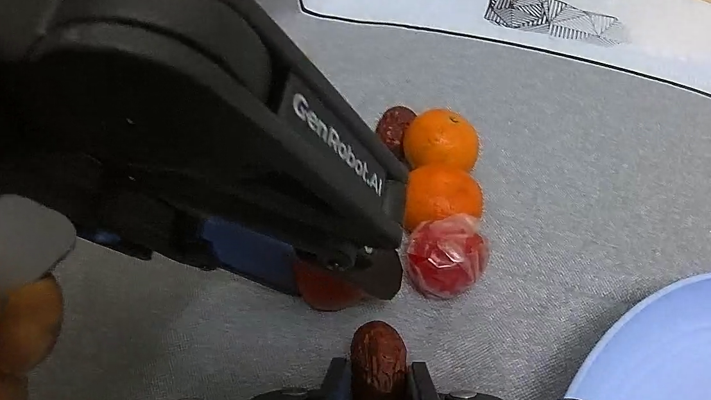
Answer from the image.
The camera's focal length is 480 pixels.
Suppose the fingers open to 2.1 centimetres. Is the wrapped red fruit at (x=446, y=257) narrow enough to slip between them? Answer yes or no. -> no
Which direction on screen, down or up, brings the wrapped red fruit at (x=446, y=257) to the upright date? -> down
